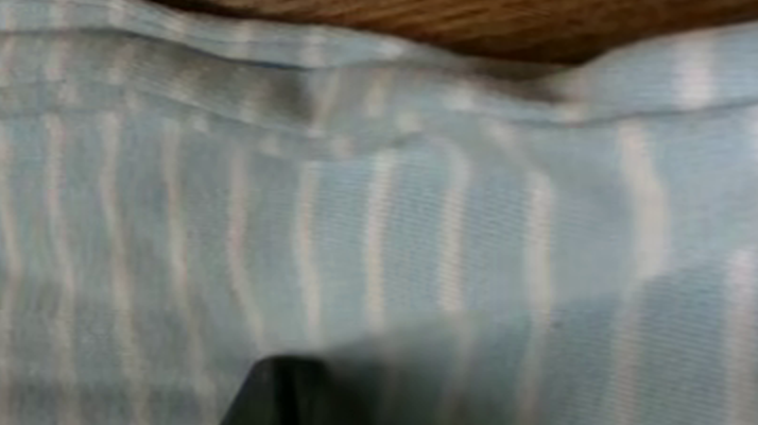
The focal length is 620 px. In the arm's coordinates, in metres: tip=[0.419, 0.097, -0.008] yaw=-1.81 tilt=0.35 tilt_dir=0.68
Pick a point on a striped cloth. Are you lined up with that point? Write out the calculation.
Striped cloth: at (70, 193)
Where the gripper would land: (301, 389)
Gap right in the image ≈ -0.041 m
Gap up in the image ≈ 0.027 m
Image right, in the arm's axes = (cos(yaw), sin(yaw)) = (cos(-1.81), sin(-1.81)) = (-0.237, -0.972)
Image up, in the arm's axes = (-sin(yaw), cos(yaw)) = (0.972, -0.237)
Move = gap right · image right + gap up · image up = -0.041 · (-0.237, -0.972) + 0.027 · (0.972, -0.237) = (0.036, 0.033) m
Goal = tip + move = (0.419, 0.097) + (0.036, 0.033) = (0.455, 0.130) m
Length of the move = √(0.036² + 0.033²) = 0.049 m
Lined up (within 0.02 m)? 0.049 ≥ 0.02, so no
